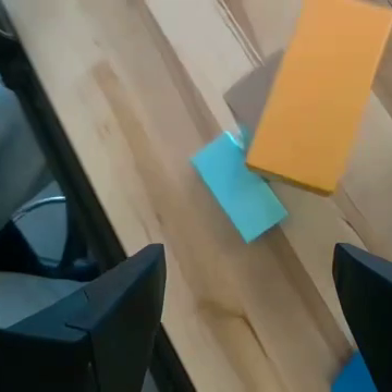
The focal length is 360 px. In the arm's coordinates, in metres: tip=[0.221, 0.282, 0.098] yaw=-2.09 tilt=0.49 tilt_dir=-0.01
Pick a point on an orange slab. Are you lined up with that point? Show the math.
Orange slab: at (321, 92)
Spot straight below the gripper: (282, 238)
Offset right in the image: about 0.020 m
Offset up in the image: about 0.052 m
Image right, in the arm's axes = (cos(yaw), sin(yaw)) = (cos(-2.09), sin(-2.09)) = (-0.496, -0.868)
Image up, in the arm's axes = (-sin(yaw), cos(yaw)) = (0.868, -0.496)
Move = offset right * image right + offset up * image up = 0.020 * (-0.496, -0.868) + 0.052 * (0.868, -0.496) = (0.035, -0.043) m
New position = tip + move = (0.221, 0.282) + (0.035, -0.043) = (0.256, 0.239) m
Length of the move = sqrt(0.035^2 + (-0.043)^2) = 0.055 m
Lined up (within 0.02 m)? 0.055 >= 0.02, so no
